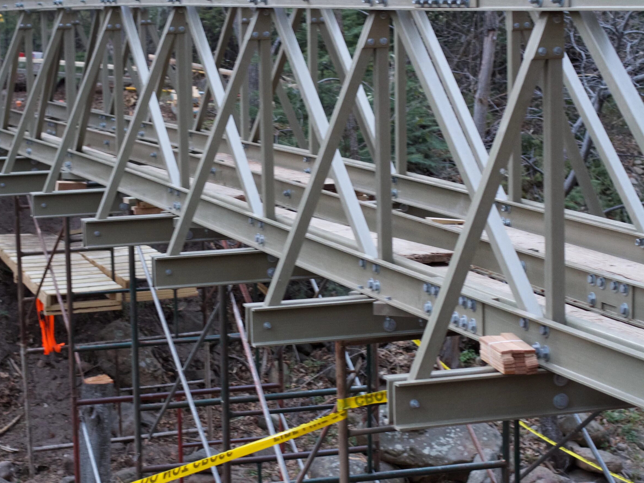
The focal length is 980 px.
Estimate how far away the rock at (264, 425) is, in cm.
1439.1
